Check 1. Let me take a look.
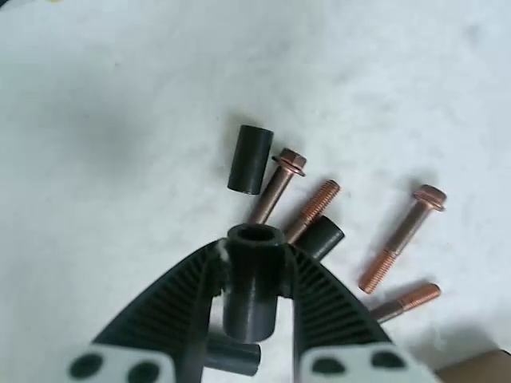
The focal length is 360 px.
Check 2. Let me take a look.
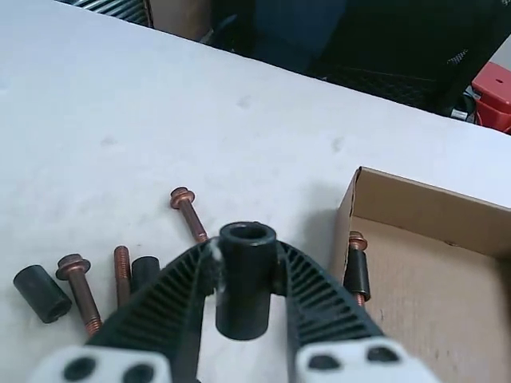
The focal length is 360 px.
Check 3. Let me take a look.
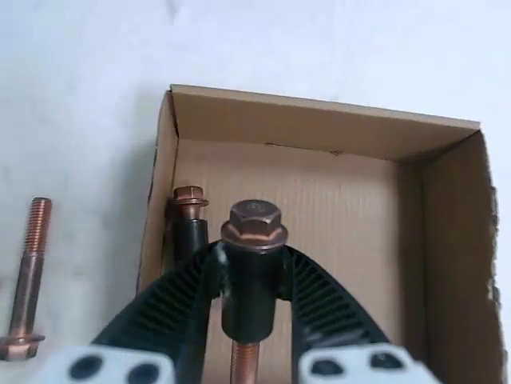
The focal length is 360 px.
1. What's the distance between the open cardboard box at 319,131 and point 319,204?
4.2 cm.
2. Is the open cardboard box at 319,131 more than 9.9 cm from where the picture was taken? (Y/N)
Y.
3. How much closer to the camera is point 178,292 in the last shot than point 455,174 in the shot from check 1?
12.3 cm.
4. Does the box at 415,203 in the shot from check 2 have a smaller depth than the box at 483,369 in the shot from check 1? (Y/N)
N.
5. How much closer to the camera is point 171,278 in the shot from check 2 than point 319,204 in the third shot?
10.5 cm.
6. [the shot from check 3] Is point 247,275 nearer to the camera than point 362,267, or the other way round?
Point 247,275.
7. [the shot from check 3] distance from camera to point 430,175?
20.6 cm.
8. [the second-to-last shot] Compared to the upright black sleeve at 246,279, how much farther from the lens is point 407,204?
17.0 cm.
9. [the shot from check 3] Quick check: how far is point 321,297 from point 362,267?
11.2 cm.
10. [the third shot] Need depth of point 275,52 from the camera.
22.5 cm.
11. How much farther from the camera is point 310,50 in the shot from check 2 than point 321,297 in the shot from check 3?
38.3 cm.
